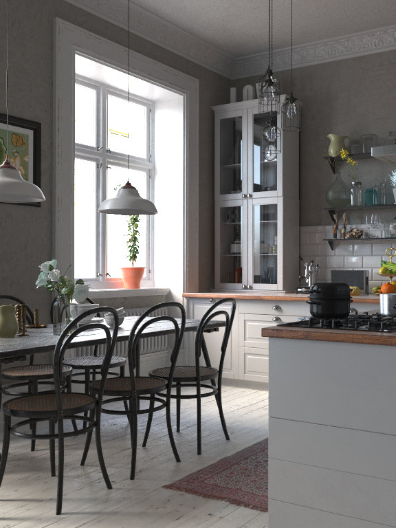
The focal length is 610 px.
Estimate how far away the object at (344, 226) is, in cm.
582.4
